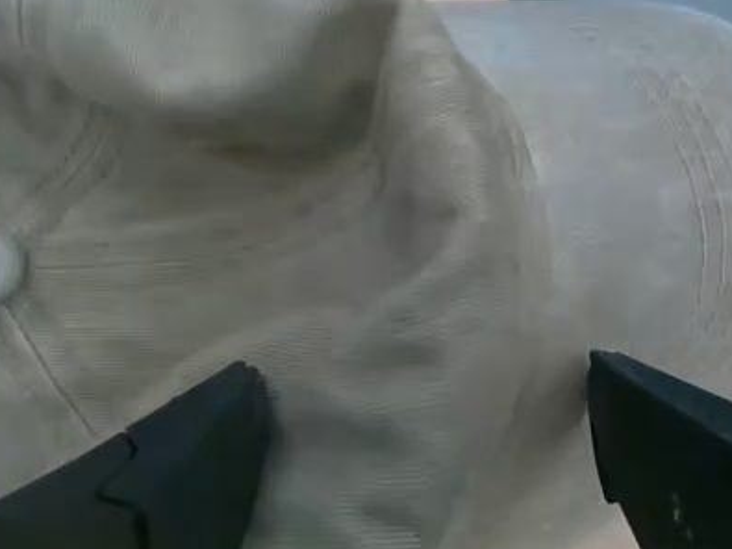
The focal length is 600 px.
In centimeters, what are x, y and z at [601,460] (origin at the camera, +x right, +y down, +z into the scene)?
(3.9, 3.1, 10.0)

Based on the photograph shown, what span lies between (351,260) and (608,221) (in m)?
0.048

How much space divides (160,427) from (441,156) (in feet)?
0.187

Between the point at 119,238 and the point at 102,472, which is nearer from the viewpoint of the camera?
the point at 102,472

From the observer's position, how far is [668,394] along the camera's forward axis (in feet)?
0.276

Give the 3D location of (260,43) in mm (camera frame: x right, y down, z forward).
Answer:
(-18, -39, 101)

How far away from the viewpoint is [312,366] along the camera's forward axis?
0.100 m

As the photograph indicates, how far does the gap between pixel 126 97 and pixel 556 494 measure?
107mm

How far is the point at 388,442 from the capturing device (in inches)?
3.69

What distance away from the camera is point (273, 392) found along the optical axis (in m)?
0.101

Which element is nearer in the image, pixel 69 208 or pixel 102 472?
pixel 102 472

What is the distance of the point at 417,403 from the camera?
9.3 centimetres

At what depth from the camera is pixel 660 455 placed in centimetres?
8.2

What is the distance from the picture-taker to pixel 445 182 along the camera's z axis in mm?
94

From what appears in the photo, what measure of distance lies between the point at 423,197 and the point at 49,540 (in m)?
0.069

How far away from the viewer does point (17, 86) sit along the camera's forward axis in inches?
4.41

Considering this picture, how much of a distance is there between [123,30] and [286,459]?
7.7 centimetres

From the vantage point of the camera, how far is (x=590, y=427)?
0.105 m

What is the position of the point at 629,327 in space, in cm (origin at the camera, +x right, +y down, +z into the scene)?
(4.9, 1.0, 11.2)

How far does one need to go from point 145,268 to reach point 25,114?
38 millimetres

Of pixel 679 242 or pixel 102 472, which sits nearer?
pixel 102 472
